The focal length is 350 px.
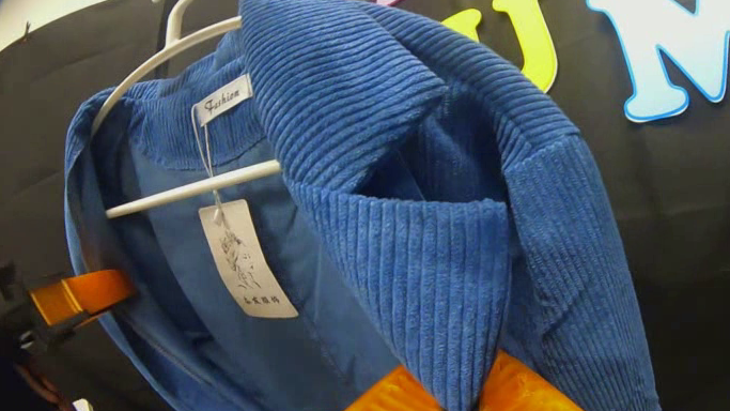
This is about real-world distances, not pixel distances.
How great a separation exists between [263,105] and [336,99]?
0.029 meters

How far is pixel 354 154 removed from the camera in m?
0.110

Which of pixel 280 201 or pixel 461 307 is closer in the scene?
pixel 461 307

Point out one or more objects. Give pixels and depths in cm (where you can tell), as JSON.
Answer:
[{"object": "tag", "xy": [244, 262], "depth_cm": 20.0}, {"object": "jacket", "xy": [436, 219], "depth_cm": 9.7}, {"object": "white hanger", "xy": [190, 187]}]

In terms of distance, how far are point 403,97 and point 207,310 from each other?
21.6 centimetres

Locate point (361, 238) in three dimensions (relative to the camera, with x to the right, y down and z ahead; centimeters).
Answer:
(-0.1, 1.1, 10.2)

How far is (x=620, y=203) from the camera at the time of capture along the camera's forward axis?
0.479m

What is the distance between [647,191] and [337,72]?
0.578 metres

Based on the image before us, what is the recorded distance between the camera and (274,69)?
0.115 m

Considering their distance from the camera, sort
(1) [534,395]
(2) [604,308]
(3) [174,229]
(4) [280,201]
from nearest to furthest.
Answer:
1. (1) [534,395]
2. (2) [604,308]
3. (4) [280,201]
4. (3) [174,229]

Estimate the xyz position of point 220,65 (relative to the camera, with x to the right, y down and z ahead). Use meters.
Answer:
(-0.096, -0.092, 0.184)

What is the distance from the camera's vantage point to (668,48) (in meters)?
0.334

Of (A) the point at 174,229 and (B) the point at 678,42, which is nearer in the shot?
(A) the point at 174,229

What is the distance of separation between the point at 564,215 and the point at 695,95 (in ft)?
1.703

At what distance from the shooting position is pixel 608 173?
493 mm

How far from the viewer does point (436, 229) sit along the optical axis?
0.317ft

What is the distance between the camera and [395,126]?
0.360ft

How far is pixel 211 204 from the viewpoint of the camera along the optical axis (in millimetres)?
203
